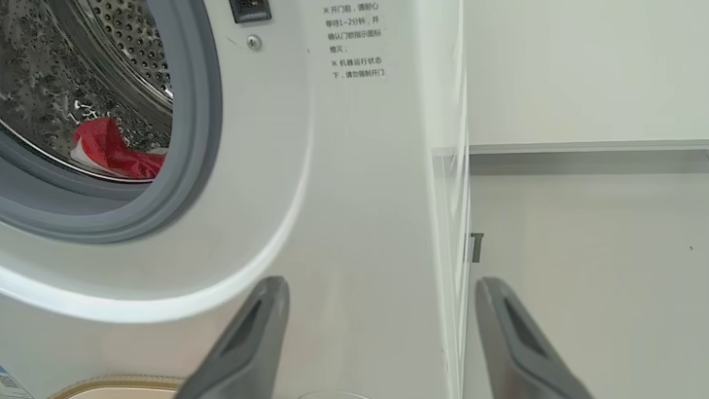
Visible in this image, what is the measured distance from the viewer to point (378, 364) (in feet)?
1.112

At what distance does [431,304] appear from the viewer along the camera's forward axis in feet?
0.986

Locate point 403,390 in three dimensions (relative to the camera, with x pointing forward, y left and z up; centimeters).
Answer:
(35.1, -3.6, -14.6)

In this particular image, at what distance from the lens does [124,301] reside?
14.59 inches

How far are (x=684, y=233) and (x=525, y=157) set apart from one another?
31.3cm

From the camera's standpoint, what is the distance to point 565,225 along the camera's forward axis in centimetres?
69.7

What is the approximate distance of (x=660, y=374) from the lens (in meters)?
0.455

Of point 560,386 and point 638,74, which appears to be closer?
point 560,386

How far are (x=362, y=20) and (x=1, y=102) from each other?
0.384m

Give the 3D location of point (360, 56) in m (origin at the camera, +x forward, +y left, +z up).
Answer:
(0.232, -0.002, 0.063)

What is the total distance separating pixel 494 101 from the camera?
2.459 ft

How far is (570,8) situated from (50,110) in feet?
2.068

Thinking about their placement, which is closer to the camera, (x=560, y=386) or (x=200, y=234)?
(x=560, y=386)

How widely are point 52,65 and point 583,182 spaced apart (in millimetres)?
741

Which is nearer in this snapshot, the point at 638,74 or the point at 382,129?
the point at 382,129

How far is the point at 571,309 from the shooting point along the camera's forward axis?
0.552 metres

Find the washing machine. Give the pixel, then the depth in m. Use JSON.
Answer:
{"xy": [365, 191], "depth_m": 0.265}

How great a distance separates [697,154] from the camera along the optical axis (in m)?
0.802
